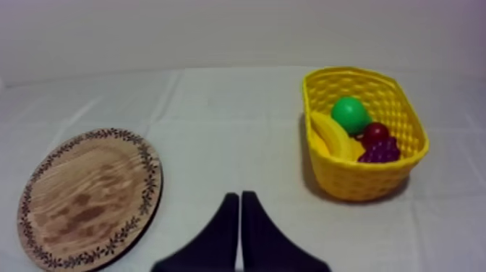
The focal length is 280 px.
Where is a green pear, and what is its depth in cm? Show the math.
Pixel: (351, 113)
Opposite edges: (337, 100), (364, 128)
Apparent span = √((364 − 337)² + (128 − 100)²) = 39 px
Physical span ≈ 6.5 cm
Depth = focal length × physical span / apparent span = 280 × 6.5 / 39 = 46.7 cm
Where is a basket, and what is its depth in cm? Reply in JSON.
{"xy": [361, 181], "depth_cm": 32.8}
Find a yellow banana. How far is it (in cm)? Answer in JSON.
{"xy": [329, 134], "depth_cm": 43.5}
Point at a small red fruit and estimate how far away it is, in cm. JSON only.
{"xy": [374, 132], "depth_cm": 42.2}
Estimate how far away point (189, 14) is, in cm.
58.0
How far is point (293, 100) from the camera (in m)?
0.552
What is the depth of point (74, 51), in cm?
63.9
